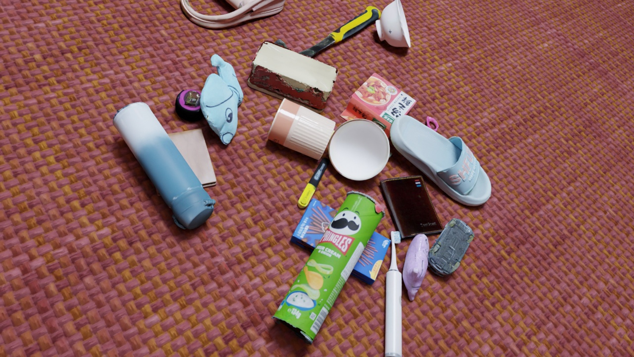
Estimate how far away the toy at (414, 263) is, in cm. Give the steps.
Edge pixels: (425, 234), (410, 300)
Physical size parallel to the image plane ≈ 11.5 cm
Size in the image = √((425 − 410)² + (300 − 234)²) = 68 px
Focal length ≈ 450 px
Distance = focal length × physical size / size in the image = 450 × 11.5 / 68 = 76.1 cm
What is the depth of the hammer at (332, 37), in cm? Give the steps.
Edge pixels: (283, 47), (380, 11)
Physical size parallel to the image plane ≈ 24.1 cm
Size in the image = √((380 − 283)² + (47 − 11)²) = 103 px
Distance = focal length × physical size / size in the image = 450 × 24.1 / 103 = 105.3 cm
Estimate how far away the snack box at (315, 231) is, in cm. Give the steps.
Edge pixels: (301, 218), (382, 262)
Physical size parallel to the image plane ≈ 15.8 cm
Size in the image = √((382 − 301)² + (262 − 218)²) = 92 px
Distance = focal length × physical size / size in the image = 450 × 15.8 / 92 = 77.3 cm
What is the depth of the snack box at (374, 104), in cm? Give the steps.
Edge pixels: (362, 84), (407, 114)
Physical size parallel to the image plane ≈ 11.4 cm
Size in the image = √((407 − 362)² + (114 − 84)²) = 54 px
Distance = focal length × physical size / size in the image = 450 × 11.4 / 54 = 95.0 cm
